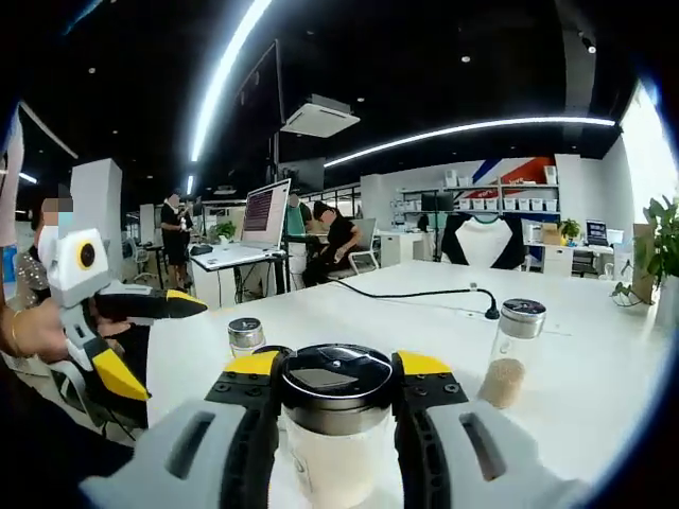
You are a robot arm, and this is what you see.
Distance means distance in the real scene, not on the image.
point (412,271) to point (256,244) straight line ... 0.63 m
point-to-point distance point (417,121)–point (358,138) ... 1.29 m
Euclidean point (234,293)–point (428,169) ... 5.10 m
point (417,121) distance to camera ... 3.29 m
